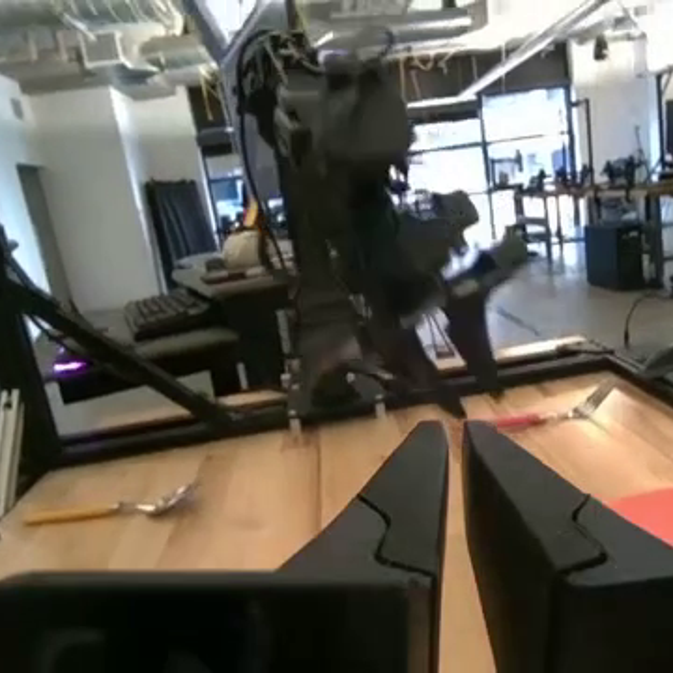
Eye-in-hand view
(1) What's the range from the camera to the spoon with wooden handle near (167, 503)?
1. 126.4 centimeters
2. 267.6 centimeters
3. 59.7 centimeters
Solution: 3
